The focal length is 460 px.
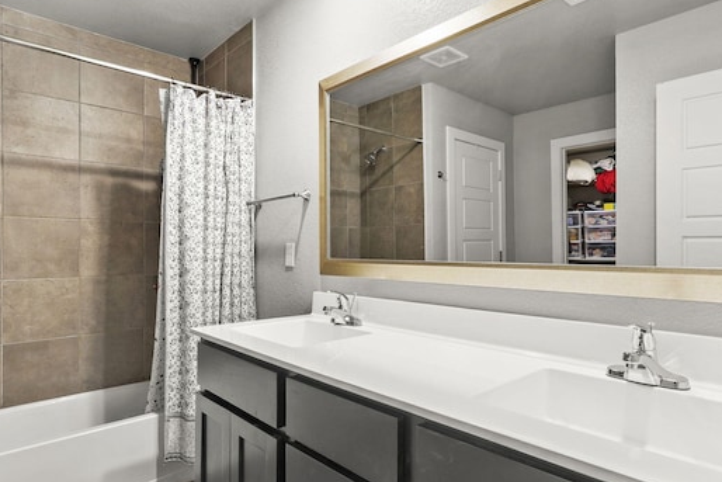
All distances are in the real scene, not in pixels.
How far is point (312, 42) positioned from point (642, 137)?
1.53 metres

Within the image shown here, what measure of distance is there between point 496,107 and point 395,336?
2.56 feet

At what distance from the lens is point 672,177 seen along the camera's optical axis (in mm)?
985

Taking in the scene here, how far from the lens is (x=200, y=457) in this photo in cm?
159

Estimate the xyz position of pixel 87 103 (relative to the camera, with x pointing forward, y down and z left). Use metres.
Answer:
(2.68, -0.76, 1.50)

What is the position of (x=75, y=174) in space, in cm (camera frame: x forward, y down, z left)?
(264, -36, 155)

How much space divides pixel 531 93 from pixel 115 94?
244cm

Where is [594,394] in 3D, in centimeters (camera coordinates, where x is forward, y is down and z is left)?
(96, 34, -51)

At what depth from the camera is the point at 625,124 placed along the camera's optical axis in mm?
1068

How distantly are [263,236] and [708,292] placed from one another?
6.48 ft

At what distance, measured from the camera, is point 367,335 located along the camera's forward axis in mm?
1533

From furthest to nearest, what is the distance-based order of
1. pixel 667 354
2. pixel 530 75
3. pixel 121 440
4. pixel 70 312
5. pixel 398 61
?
pixel 70 312
pixel 121 440
pixel 398 61
pixel 530 75
pixel 667 354

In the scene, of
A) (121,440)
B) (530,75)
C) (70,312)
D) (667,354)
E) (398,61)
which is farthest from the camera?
(70,312)

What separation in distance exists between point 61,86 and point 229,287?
4.76 ft

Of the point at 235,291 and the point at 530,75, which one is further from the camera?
the point at 235,291

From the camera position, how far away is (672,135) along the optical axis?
3.24 feet

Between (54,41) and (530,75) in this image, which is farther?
(54,41)

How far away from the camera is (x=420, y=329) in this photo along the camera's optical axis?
4.98ft

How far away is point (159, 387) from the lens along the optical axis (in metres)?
2.22

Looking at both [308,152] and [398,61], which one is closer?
[398,61]

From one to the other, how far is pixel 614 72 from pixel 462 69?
49cm

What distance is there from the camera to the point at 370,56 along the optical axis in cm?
180

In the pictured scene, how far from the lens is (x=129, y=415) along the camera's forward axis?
2.68 m
